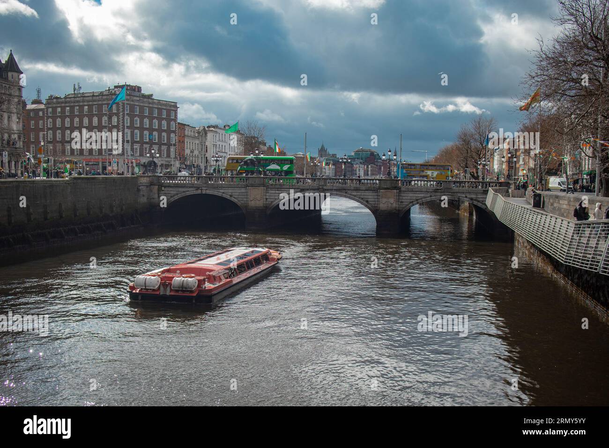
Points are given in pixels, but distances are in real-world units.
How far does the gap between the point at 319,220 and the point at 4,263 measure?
4442cm

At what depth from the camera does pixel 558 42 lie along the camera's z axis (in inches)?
1355

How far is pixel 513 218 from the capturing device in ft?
125

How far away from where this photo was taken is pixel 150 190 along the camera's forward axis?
65.4 meters

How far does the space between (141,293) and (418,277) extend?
1757 cm

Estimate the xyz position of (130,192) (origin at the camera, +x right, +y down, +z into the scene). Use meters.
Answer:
(-19.62, -3.57, 63.59)

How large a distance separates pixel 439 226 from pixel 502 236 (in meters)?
16.3

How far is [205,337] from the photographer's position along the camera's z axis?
23828mm

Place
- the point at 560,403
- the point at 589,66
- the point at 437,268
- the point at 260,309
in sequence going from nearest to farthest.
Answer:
the point at 560,403
the point at 260,309
the point at 589,66
the point at 437,268

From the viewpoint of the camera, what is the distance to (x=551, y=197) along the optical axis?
38375mm

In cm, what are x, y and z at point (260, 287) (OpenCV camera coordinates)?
(-263, 375, 3347)

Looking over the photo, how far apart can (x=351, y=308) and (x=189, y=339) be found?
898 centimetres

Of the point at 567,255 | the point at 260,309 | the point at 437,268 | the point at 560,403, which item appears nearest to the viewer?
the point at 560,403

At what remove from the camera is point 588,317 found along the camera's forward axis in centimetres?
2536

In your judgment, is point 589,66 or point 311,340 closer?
point 311,340

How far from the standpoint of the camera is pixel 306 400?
1766 cm

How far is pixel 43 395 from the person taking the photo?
18.0 m

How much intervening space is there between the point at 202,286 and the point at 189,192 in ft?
123

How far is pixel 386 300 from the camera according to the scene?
3044cm

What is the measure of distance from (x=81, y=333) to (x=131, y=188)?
42.2 m

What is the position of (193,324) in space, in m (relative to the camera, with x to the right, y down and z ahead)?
(-5.04, 4.59, 25.58)

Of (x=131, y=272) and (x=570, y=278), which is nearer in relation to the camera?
(x=570, y=278)

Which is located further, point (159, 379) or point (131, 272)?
point (131, 272)
